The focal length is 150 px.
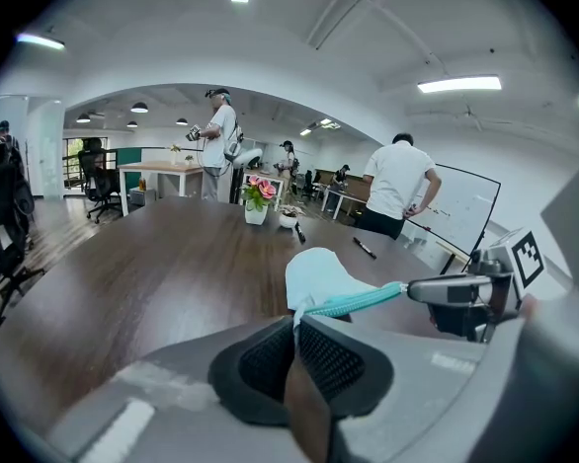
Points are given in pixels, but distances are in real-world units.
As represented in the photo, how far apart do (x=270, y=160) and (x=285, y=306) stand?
5.722 meters

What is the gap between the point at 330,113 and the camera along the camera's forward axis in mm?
2214

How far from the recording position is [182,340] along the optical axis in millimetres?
124

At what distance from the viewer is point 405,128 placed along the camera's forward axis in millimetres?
2510

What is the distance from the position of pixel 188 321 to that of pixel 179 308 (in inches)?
0.99

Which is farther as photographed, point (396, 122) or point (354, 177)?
point (354, 177)

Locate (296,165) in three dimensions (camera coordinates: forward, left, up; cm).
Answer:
(320.7, -16.2, 148.8)

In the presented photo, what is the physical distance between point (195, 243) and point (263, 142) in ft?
18.648

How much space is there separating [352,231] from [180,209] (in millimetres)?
713

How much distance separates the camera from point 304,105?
2.098 meters

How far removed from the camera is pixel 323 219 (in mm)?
3577

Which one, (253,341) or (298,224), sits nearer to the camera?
(253,341)

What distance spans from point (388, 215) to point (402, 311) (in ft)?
3.144

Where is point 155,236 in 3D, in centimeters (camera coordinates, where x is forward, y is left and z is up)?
(28.1, 31.2, -0.7)

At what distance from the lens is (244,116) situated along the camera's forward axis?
4.367m

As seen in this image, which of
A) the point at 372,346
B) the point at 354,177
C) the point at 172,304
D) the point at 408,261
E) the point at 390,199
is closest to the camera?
the point at 372,346

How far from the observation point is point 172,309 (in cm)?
15.4

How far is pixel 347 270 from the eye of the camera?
351 millimetres

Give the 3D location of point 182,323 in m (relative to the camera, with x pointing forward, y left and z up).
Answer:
(0.143, 0.134, -0.112)

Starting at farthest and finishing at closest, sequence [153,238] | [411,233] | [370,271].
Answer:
[411,233]
[370,271]
[153,238]

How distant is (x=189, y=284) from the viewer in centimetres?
20.1

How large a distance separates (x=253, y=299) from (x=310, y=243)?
27.4cm
